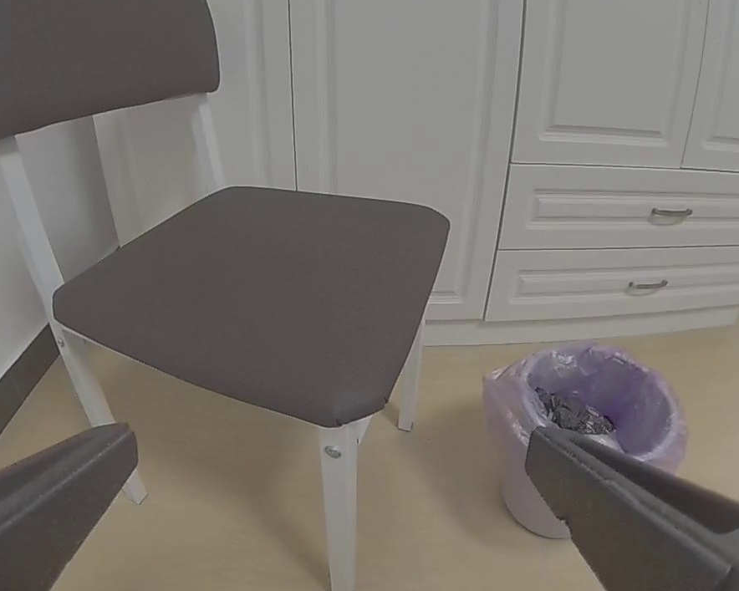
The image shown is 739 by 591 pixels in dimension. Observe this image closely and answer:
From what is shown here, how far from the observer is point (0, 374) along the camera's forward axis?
70.3cm

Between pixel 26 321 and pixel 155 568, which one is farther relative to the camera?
pixel 26 321

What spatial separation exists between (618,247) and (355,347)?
0.78m

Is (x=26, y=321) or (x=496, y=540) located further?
(x=26, y=321)

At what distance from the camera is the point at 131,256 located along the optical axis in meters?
0.46

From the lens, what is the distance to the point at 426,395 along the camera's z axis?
35.39 inches

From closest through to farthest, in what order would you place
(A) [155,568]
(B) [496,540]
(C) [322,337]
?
1. (C) [322,337]
2. (A) [155,568]
3. (B) [496,540]

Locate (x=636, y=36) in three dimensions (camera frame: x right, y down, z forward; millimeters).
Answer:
(502, -448, 635)

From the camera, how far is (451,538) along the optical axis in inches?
25.30

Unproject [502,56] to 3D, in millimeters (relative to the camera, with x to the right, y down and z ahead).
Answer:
(237, -400, 657)

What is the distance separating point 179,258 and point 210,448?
1.470ft

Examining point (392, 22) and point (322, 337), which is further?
point (392, 22)

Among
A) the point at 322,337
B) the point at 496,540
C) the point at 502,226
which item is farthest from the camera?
the point at 502,226

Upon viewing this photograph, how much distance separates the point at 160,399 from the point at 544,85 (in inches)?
37.81

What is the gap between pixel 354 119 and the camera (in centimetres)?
71.3

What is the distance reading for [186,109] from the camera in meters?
0.60

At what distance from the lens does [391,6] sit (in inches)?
23.78

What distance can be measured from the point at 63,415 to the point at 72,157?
59.7 cm

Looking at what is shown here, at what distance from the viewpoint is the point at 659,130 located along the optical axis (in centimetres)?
73.8

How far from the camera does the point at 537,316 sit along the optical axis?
3.197 feet

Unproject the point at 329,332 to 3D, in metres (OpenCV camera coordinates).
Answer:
(-0.033, 0.031, 0.368)

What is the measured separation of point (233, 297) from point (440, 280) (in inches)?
22.79

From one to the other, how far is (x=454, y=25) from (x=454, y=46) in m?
0.04
